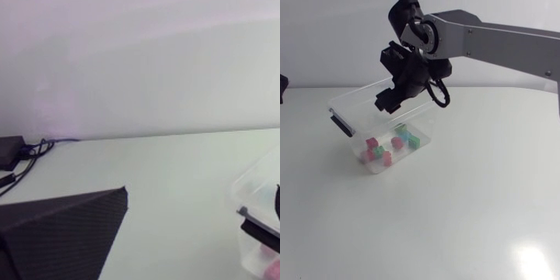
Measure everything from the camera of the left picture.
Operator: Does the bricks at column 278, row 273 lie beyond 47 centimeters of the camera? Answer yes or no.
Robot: no
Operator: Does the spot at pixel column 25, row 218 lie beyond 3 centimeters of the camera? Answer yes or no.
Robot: yes
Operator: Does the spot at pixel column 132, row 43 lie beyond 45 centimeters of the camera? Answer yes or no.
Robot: yes
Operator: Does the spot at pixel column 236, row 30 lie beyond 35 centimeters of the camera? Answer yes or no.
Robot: yes
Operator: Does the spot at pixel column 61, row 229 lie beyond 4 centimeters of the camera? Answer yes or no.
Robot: yes
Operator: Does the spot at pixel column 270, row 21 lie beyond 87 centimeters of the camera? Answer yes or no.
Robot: no
